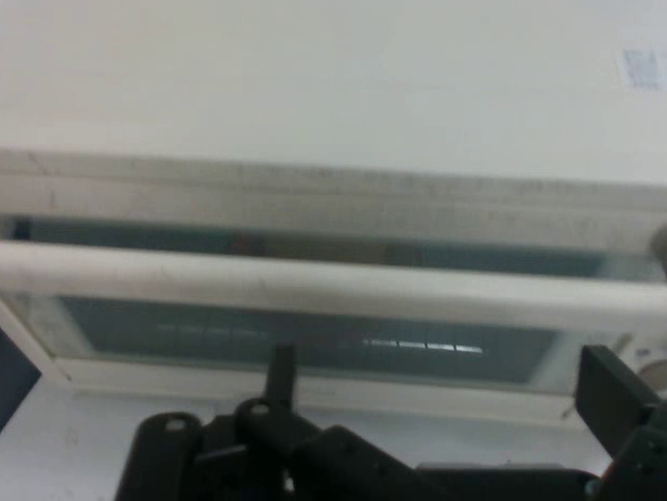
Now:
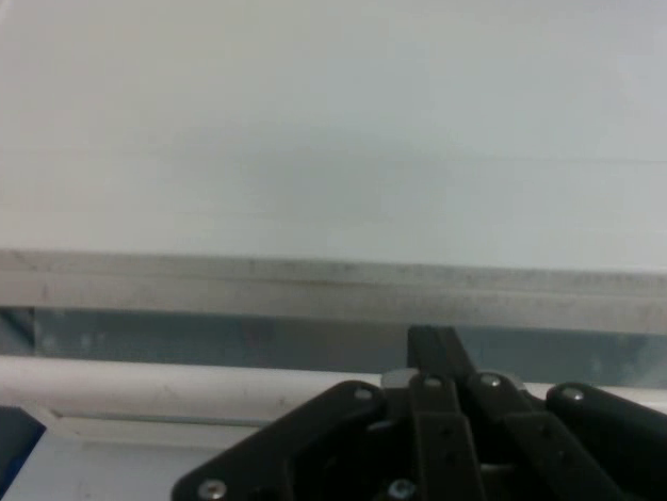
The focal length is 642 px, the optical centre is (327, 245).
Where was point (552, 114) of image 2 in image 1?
[509, 57]
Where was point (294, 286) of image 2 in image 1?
[277, 193]
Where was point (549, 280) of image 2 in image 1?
[499, 189]
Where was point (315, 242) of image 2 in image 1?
[296, 152]
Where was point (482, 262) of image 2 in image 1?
[441, 171]
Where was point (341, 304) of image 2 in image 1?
[318, 214]
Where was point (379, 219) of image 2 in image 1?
[354, 135]
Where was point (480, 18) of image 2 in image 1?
out of view
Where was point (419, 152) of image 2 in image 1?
[391, 84]
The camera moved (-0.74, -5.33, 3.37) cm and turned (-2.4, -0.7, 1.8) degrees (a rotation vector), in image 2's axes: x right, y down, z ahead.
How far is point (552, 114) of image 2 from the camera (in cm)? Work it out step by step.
In image 1: (509, 57)
Lens distortion: small
Corrected for the turn = (509, 57) rotated by (2.4, 0.7, -1.8) degrees = (513, 21)
Shift in y = 21 − 114 = -93 px
Pixels from centre = 21 − 245 = -224 px
Depth = (focal length × move down − pixels from centre × move ahead) / shift = (642 × (-5.33) − (-224) × 3.37) / (-93) = (-3421.86 − (-754.88)) / (-93) = -2666.98 / (-93) = 28.7 cm
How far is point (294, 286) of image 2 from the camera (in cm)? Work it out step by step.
In image 1: (277, 193)
Lens distortion: small
Corrected for the turn = (277, 193) rotated by (2.4, 0.7, -1.8) degrees = (283, 167)
Shift in y = 167 − 286 = -119 px
Pixels from centre = 167 − 245 = -78 px
Depth = (focal length × move down − pixels from centre × move ahead) / shift = (642 × (-5.33) − (-78) × 3.37) / (-119) = (-3421.86 − (-262.86)) / (-119) = -3159 / (-119) = 26.5 cm
